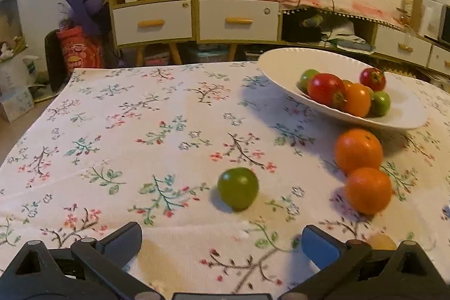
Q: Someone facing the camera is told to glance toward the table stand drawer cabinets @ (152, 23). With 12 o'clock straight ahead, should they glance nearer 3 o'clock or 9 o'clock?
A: 3 o'clock
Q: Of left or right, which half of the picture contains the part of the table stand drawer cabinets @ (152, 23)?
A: Left
